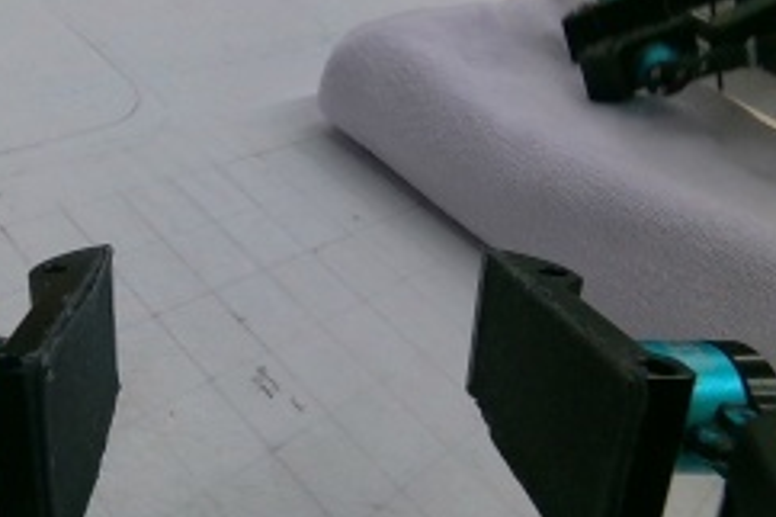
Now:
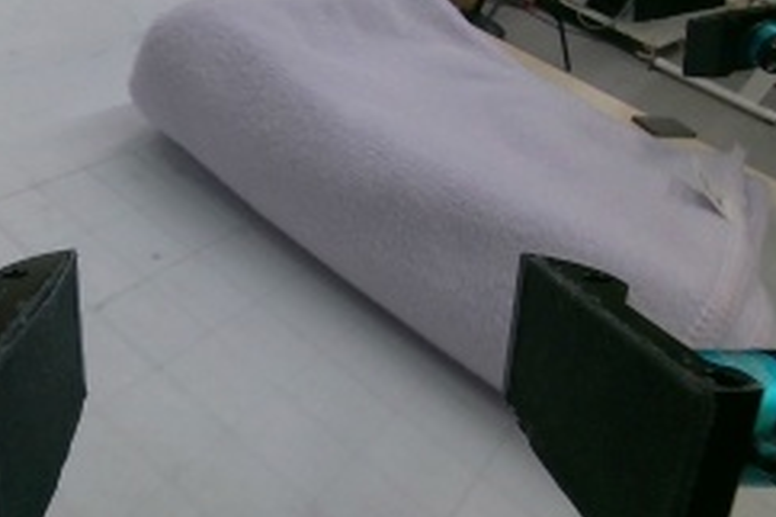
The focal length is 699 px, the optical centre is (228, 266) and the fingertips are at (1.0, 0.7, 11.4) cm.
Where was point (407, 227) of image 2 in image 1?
[558, 222]
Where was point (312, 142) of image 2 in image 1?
[470, 151]
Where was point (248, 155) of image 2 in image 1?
[416, 161]
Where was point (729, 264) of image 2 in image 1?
out of view
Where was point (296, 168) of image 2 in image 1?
[457, 174]
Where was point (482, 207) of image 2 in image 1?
[628, 203]
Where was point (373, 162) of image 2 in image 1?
[526, 166]
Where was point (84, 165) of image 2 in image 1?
[293, 141]
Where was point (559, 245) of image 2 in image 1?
[703, 235]
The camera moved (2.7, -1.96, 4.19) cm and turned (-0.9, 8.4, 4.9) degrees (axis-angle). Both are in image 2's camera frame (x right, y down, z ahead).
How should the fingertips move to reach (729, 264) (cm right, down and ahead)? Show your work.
Same point in image 1: out of view, so can't triangulate
Depth ≈ 18.0 cm
Right of the camera ≈ 13.1 cm
Down from the camera ≈ 0.0 cm
From the fingertips = (right, down, depth) − fingertips = (13.1, 0.0, 18.0) − (1.0, 0.7, 11.4) = (12.1, -0.7, 6.6) cm
Is that point where the fingertips would close? no
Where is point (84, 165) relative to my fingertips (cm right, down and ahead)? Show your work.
Same point in image 1: (293, 141)
Lens distortion: small
Corrected for the turn = (293, 141) rotated by (0.9, -8.4, -4.9) degrees = (179, 129)
Disparity in x = 179 − 84 = 95 px
Pixels from centre = 179 − 228 = -49 px
Depth = (focal length × move right − pixels from centre × move ahead) / disparity = (699 × 2.7 − (-49) × 4.19) / 95 = (1887.3 − (-205.31)) / 95 = 2092.61 / 95 = 22.0 cm
Right of the camera = (x − centre x) × depth / focal length = (84 − 228) × 22.0 / 699 = -4.5 cm
Down from the camera = (y − centre y) × depth / focal length = (165 − 266) × 22.0 / 699 = -3.2 cm
From the fingertips = (right, down, depth) − fingertips = (-4.5, -3.2, 22.0) − (1.0, 0.7, 11.4) = (-5.5, -3.9, 10.6) cm
Is that point where the fingertips would close? no
